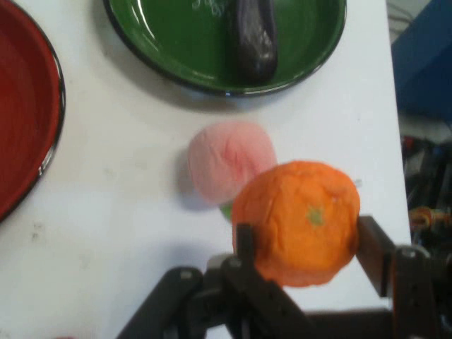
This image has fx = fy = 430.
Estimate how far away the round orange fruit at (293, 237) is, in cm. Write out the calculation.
Physical span ≈ 5.3 cm
Edges: (291, 285), (298, 161)
Span in pixels = sqrt((298 - 291)^2 + (285 - 161)^2) = 124 px
Depth = focal length * physical span / span in pixels = 430 * 5.3 / 124 = 18.4 cm
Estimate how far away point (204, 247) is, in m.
0.343
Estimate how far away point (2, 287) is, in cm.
30.9
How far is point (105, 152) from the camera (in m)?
0.353
